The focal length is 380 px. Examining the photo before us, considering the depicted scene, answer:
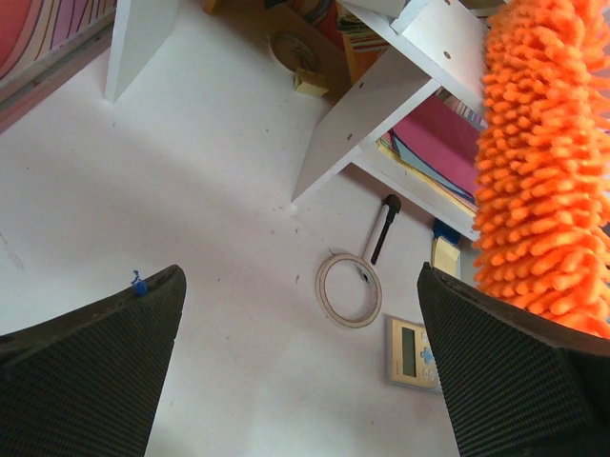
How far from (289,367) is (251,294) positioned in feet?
0.288

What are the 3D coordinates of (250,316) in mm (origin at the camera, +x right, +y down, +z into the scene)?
(-58, 94, 398)

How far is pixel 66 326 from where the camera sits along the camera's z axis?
86 millimetres

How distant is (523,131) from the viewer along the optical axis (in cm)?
26.5

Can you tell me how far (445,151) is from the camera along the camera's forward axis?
477 mm

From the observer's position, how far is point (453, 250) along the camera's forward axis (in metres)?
0.613

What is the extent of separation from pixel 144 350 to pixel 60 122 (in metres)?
0.359

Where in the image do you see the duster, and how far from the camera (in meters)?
(543, 190), 0.232 meters

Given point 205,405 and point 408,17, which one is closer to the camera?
point 408,17

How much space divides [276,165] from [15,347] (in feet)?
1.460

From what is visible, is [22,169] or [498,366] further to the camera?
[22,169]

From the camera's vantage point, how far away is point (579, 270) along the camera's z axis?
209 mm

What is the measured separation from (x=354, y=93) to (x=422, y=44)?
0.180m

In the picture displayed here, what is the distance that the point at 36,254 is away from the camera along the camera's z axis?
31.9cm

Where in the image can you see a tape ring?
[349,289]

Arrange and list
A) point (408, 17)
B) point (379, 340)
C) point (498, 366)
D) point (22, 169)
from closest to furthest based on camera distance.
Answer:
point (498, 366) → point (408, 17) → point (22, 169) → point (379, 340)

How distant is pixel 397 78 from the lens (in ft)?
1.211

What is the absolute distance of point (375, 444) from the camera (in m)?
0.414

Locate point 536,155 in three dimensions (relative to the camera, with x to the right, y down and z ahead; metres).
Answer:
(0.154, -0.048, 0.247)
